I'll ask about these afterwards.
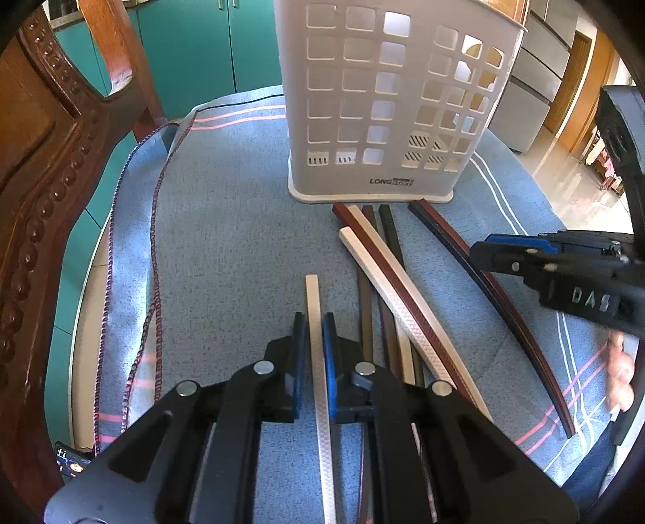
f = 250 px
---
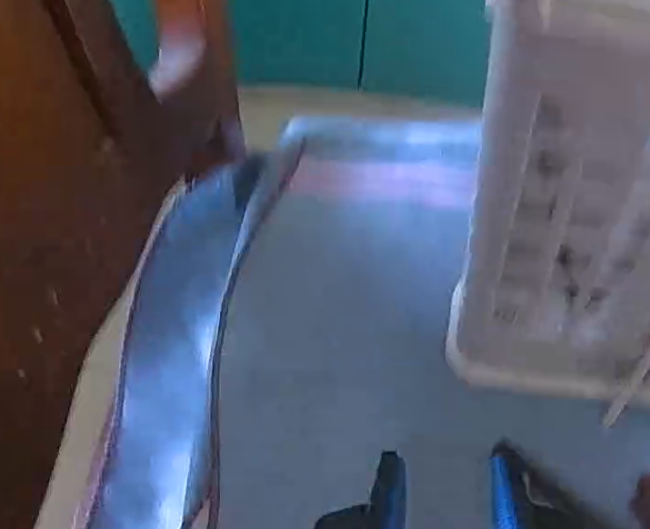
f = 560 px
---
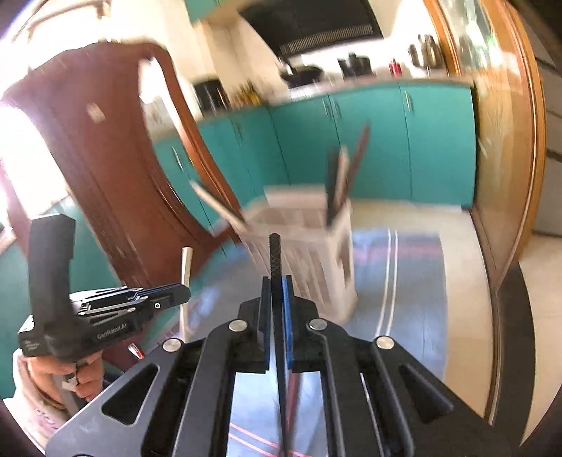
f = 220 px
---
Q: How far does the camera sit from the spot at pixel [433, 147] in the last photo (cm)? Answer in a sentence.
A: The spot at pixel [433, 147] in the last photo has a depth from the camera of 87.2 centimetres.
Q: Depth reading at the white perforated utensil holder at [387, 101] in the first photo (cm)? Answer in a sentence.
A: The white perforated utensil holder at [387, 101] in the first photo sits 10.7 centimetres from the camera.
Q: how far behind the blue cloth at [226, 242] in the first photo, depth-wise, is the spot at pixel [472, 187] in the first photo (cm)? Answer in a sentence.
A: How much farther the spot at pixel [472, 187] in the first photo is than the blue cloth at [226, 242] in the first photo from the camera: 4.0 centimetres.
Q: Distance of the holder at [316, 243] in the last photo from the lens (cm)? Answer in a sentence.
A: In camera coordinates, the holder at [316, 243] in the last photo has a depth of 21.2 centimetres.
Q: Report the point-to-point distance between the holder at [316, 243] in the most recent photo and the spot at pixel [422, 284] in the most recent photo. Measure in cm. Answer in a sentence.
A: Going straight from the holder at [316, 243] in the most recent photo to the spot at pixel [422, 284] in the most recent photo covers 19.5 centimetres.
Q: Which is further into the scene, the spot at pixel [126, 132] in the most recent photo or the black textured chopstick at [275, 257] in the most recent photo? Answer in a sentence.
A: Given the spot at pixel [126, 132] in the most recent photo and the black textured chopstick at [275, 257] in the most recent photo, the farther one from the lens is the spot at pixel [126, 132] in the most recent photo.
